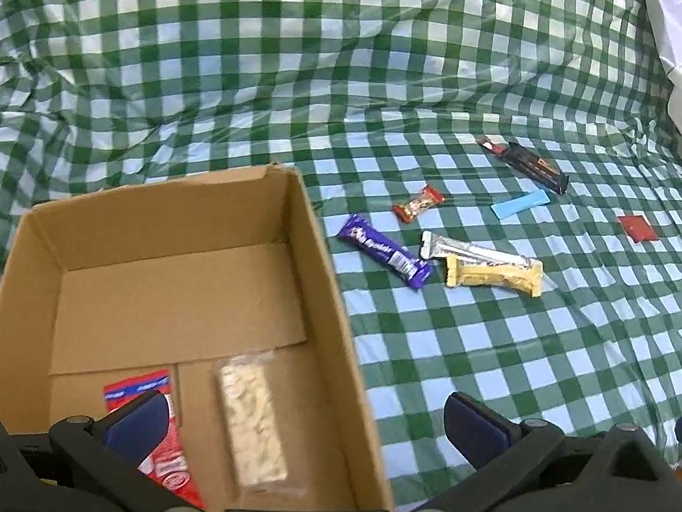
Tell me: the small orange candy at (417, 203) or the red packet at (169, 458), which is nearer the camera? red packet
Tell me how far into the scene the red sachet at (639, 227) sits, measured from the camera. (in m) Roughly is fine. 0.54
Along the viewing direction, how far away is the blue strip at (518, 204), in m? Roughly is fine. 0.55
